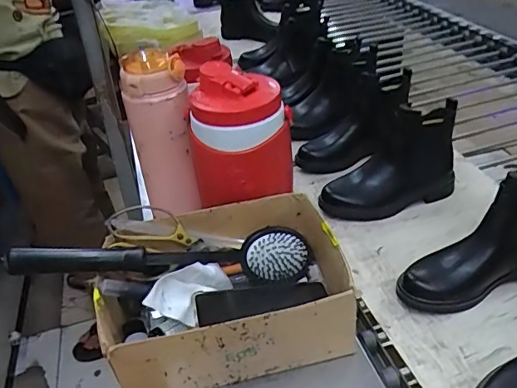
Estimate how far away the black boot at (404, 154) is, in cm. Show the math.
Opposite edges: (321, 189), (454, 188)
Physical size ≈ 21.6 cm
Size in pixels = sqrt((454 - 321)^2 + (189 - 188)^2) = 133 px
Focal length ≈ 490 px
Distance = focal length * physical size / size in pixels = 490 * 21.6 / 133 = 79.6 cm
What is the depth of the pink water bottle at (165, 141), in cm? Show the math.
Opposite edges: (147, 48), (175, 214)
Physical size ≈ 25.7 cm
Size in pixels = sqrt((175 - 147)^2 + (214 - 48)^2) = 168 px
Distance = focal length * physical size / size in pixels = 490 * 25.7 / 168 = 75.0 cm
